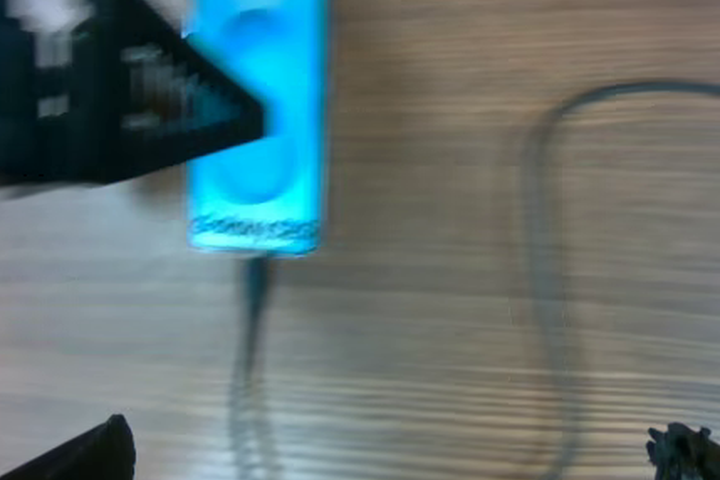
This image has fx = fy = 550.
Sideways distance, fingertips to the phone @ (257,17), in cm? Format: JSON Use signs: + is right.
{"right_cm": -6.9}
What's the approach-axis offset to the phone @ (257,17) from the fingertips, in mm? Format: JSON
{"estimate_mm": 216}
